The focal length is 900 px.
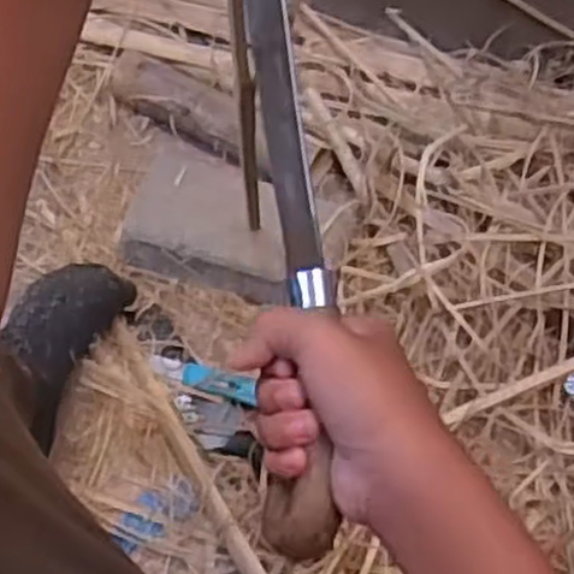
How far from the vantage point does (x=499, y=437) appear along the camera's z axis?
807mm

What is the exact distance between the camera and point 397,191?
88.9cm

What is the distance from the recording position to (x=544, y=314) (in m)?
0.825

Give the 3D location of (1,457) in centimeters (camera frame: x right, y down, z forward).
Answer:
(-12.2, 7.3, 38.4)

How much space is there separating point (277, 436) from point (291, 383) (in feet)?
0.088

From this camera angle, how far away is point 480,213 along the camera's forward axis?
89.3 cm

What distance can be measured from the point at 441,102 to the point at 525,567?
2.131 ft

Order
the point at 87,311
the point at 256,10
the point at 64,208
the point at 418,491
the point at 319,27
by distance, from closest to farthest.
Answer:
the point at 418,491, the point at 256,10, the point at 87,311, the point at 64,208, the point at 319,27

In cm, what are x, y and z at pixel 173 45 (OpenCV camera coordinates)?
(-12.5, -26.8, 98.9)

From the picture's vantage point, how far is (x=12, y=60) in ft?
0.760

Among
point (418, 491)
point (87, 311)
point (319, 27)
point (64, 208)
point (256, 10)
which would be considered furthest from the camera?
point (319, 27)

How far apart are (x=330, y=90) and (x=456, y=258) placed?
0.811 ft

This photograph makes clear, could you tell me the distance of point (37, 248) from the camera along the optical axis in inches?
34.39

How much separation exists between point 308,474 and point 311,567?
1.029 feet

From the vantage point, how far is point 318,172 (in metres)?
0.931

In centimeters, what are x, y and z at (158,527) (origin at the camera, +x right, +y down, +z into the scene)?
(-10.7, 20.0, 75.1)

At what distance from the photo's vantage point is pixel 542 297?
2.648ft

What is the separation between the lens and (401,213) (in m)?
0.889

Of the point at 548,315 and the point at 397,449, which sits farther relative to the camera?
the point at 548,315

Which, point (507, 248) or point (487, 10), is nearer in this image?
point (507, 248)

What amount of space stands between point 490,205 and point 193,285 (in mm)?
300

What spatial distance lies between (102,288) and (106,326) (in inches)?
1.61

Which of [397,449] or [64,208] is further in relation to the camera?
[64,208]
